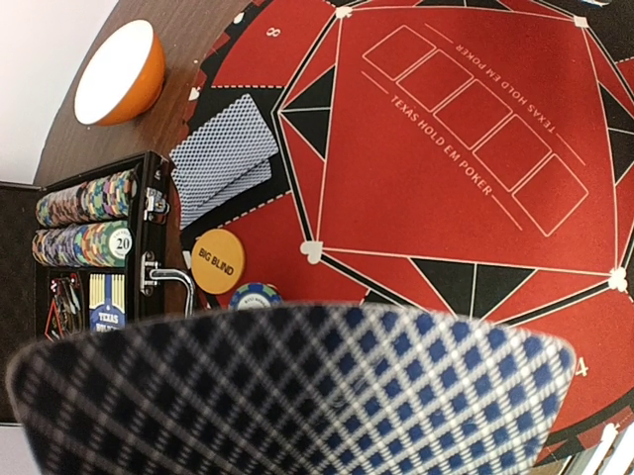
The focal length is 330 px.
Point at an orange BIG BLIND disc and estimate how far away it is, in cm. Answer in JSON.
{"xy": [219, 251], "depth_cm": 23.7}
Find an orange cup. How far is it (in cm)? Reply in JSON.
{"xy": [120, 86], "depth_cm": 23.4}
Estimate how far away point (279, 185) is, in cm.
23.2
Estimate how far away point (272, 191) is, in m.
0.23
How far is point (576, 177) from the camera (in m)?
0.17
